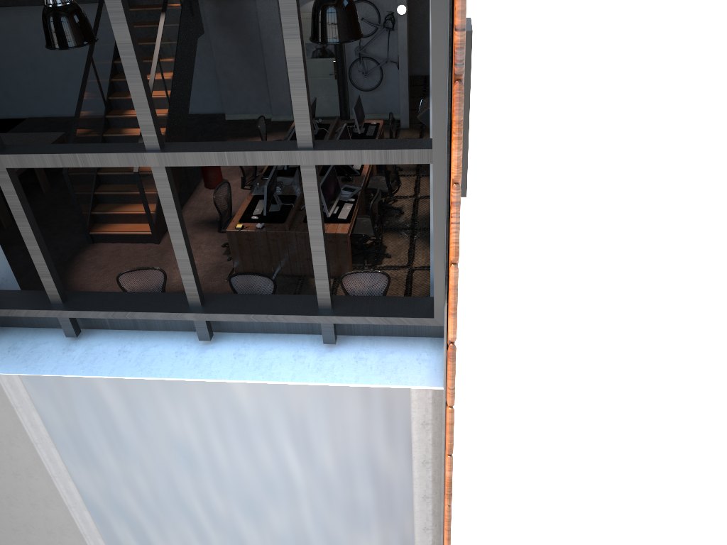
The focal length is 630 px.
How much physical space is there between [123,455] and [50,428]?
1.66ft

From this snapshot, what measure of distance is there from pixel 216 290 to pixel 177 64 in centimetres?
435

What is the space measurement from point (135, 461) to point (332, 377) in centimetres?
216

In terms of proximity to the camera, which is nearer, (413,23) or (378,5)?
(378,5)

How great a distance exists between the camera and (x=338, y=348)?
9.96 feet

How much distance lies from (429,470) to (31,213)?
2.71 m

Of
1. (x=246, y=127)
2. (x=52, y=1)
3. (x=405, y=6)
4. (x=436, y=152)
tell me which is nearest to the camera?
(x=436, y=152)

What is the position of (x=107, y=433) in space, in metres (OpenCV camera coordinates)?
(-1.69, 1.06, 4.15)

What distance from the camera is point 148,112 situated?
2.43m

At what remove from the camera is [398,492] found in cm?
417

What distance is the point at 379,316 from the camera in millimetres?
2822

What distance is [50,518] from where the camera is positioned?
4819 millimetres

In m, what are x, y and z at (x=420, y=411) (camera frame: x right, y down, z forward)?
(0.34, 0.82, 3.71)

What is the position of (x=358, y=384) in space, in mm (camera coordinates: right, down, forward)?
(-24, 502, 2825)

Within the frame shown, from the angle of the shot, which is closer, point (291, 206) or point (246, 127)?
point (291, 206)

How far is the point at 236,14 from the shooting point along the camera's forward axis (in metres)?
13.2

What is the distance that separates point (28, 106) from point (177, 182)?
7.14 m

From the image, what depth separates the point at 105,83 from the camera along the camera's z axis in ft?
34.8

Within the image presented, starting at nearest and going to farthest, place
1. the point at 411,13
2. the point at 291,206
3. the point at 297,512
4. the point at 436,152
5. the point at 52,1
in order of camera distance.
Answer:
the point at 436,152
the point at 297,512
the point at 52,1
the point at 291,206
the point at 411,13

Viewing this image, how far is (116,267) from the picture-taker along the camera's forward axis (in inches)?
378

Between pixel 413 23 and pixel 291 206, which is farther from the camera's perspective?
pixel 413 23

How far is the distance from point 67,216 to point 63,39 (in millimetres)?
6414

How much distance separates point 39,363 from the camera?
3.08 m
